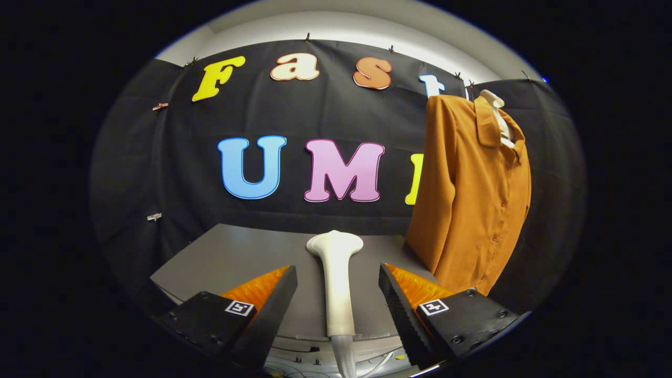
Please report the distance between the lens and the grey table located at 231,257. about 28.7 centimetres
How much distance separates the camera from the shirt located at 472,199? about 25.6 centimetres
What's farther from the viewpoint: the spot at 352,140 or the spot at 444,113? the spot at 352,140
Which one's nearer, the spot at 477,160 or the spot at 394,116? the spot at 477,160
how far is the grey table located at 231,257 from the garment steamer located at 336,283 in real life about 23.3 centimetres
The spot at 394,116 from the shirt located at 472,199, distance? about 66.2 centimetres
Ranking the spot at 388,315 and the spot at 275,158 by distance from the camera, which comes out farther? the spot at 275,158
